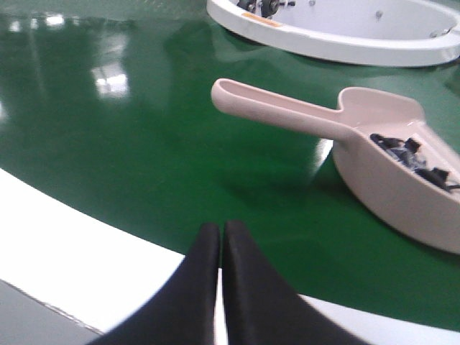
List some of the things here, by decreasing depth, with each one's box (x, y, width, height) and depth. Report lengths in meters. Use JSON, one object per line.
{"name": "black plastic part", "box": [405, 138, 16, 16], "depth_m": 0.384}
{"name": "black plastic part", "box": [370, 134, 34, 16], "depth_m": 0.356}
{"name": "black plastic part", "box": [415, 169, 34, 22], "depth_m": 0.316}
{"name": "pink plastic scoop", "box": [211, 79, 249, 175], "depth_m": 0.262}

